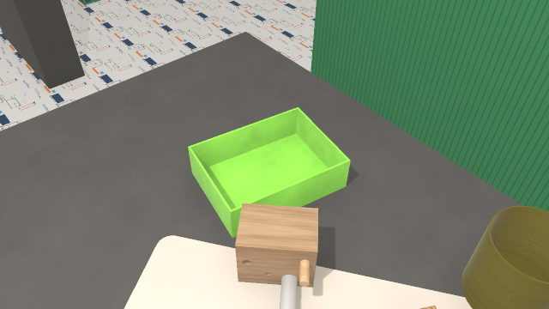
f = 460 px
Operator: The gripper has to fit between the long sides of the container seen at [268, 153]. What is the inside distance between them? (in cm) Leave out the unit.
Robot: 11.8
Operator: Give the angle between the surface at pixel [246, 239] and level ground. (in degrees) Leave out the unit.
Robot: 0
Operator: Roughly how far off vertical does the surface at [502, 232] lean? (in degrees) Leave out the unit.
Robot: 0
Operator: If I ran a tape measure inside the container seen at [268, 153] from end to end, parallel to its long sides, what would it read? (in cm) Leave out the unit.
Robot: 16.2
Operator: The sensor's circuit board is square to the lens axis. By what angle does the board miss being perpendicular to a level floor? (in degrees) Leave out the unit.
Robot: 44
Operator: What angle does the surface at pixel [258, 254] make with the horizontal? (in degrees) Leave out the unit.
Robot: 90
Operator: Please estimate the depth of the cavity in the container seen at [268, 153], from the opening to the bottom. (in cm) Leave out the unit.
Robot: 4.6
